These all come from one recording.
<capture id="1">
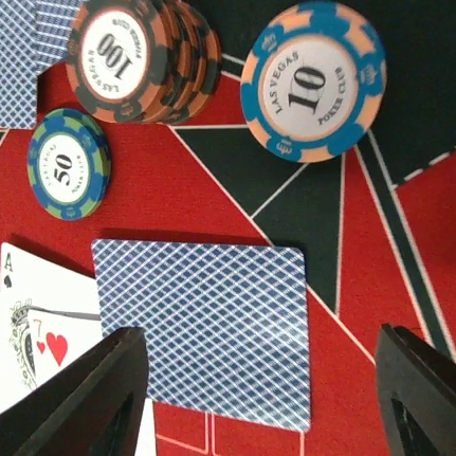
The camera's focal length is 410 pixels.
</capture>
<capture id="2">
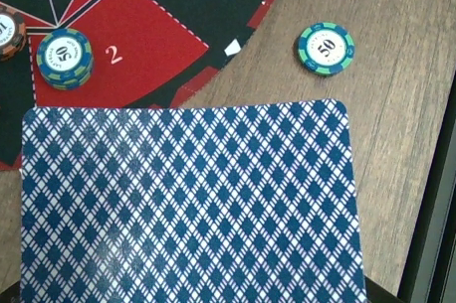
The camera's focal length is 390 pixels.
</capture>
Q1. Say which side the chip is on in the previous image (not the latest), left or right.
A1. right

